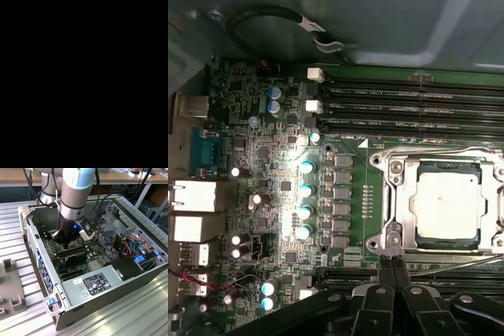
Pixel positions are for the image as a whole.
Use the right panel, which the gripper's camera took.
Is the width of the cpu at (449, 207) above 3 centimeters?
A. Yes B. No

A.

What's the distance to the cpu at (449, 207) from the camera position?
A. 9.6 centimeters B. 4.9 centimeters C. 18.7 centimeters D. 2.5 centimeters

C.

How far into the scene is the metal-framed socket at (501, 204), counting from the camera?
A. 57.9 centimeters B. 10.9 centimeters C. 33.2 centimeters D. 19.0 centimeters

D.

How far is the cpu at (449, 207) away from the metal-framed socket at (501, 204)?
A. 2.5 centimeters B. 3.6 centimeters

B.

